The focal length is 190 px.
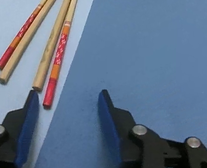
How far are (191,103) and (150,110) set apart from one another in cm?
3.8

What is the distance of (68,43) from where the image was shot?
16.1 centimetres

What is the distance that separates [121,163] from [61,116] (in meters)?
0.07

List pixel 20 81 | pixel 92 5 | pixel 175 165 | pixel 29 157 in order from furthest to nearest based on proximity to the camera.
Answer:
pixel 92 5 > pixel 20 81 > pixel 29 157 > pixel 175 165

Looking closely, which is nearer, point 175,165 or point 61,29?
point 175,165

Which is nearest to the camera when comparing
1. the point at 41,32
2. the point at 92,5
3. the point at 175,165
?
the point at 175,165

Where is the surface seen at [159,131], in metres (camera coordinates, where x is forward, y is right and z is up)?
(0.127, 0.040, -0.034)

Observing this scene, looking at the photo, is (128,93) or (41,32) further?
(41,32)

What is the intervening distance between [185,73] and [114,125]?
96 millimetres

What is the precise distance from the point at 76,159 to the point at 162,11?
0.18m

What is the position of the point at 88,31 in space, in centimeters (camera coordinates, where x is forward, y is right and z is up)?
(17.2, -1.4, 4.9)

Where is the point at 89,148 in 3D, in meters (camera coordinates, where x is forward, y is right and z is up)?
(0.116, -0.008, -0.042)

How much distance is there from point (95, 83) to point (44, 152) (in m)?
0.06

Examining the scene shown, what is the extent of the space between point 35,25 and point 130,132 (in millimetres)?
135

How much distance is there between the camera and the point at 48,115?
124mm

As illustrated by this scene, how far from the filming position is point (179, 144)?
0.08 metres

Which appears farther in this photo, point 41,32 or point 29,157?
point 41,32

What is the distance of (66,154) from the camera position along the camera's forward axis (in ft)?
0.37

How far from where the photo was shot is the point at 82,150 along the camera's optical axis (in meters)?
0.12

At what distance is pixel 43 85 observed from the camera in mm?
136

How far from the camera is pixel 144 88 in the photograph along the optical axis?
0.14 m

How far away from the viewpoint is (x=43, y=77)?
13.5 cm

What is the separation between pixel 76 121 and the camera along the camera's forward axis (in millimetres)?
125
